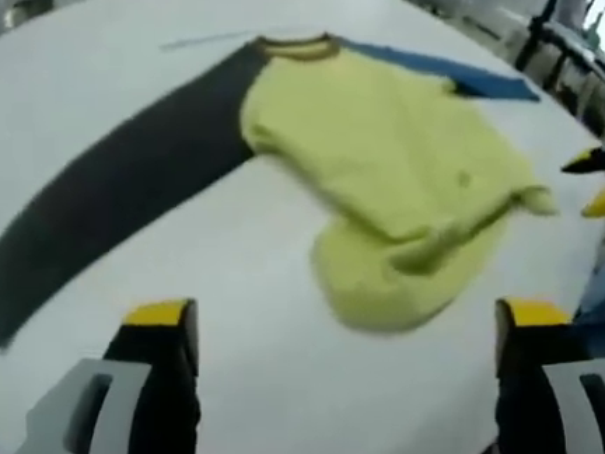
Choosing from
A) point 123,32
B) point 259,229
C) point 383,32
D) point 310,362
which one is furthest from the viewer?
point 383,32

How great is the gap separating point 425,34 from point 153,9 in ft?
2.022

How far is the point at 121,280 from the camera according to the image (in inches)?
7.05

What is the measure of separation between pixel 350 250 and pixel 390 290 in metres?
0.042

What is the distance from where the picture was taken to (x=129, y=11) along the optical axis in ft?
1.458

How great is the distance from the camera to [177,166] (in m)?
0.235

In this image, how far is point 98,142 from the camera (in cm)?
23.9

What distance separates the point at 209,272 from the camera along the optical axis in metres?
0.194

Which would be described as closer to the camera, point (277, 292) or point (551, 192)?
point (277, 292)

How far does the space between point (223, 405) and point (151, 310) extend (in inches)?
3.85

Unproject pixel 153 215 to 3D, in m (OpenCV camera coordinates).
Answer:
(-0.115, -0.005, 0.208)

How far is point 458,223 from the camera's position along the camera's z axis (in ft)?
0.709

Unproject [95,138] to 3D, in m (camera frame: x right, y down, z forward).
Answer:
(-0.217, -0.078, 0.243)

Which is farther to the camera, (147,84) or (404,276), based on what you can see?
(147,84)

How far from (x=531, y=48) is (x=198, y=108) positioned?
3.092 ft

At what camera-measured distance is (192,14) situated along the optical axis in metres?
0.436

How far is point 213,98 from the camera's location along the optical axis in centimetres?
28.8

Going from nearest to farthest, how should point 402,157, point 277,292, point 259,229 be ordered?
point 277,292
point 259,229
point 402,157

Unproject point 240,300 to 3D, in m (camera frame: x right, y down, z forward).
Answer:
(-0.041, 0.048, 0.187)

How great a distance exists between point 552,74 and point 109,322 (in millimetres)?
1970

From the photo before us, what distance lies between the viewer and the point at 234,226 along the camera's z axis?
215 millimetres

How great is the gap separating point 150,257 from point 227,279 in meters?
0.059
